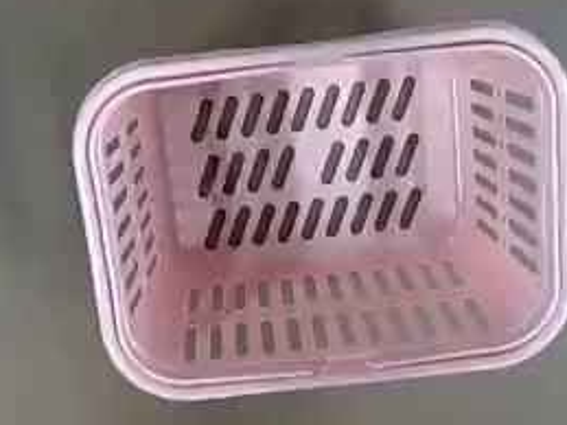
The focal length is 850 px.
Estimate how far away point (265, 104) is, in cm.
61.1
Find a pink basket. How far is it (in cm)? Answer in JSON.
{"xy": [340, 211], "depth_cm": 63.0}
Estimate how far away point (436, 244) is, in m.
0.628
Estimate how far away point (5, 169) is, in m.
0.629
